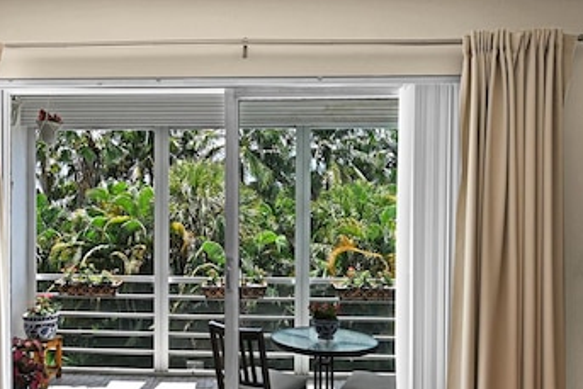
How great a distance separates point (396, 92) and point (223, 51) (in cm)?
91

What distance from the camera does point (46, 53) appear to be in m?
2.86

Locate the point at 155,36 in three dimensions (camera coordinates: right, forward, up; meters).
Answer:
(-0.71, 2.91, 0.81)

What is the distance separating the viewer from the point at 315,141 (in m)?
3.04

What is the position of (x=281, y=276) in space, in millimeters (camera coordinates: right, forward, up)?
(-62, 2993, -438)

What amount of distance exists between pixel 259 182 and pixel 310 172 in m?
0.27

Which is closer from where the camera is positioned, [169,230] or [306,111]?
[306,111]

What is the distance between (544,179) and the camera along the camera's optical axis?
281 centimetres

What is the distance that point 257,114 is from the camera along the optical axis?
301cm

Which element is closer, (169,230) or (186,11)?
(186,11)

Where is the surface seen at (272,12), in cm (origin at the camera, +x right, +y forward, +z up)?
(-11, 298, 92)

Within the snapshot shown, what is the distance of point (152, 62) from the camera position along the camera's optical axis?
9.49 feet

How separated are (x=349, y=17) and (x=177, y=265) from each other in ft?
9.30

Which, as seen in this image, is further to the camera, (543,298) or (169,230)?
(169,230)

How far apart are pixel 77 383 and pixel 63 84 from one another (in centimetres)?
281

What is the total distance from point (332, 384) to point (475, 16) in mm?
2016

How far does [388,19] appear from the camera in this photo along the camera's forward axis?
3.03 metres

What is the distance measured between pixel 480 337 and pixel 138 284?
3.22m

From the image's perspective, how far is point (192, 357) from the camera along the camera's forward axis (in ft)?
14.8

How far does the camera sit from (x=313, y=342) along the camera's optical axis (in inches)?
118

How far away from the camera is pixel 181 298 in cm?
483
